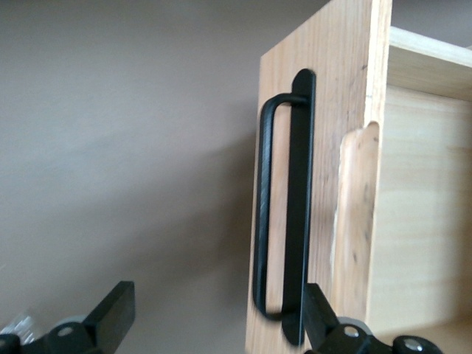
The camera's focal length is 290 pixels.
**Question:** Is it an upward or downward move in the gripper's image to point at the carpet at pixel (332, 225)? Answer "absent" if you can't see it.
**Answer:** absent

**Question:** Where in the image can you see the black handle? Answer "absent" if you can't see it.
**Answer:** (262, 214)

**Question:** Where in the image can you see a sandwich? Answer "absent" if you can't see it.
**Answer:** absent

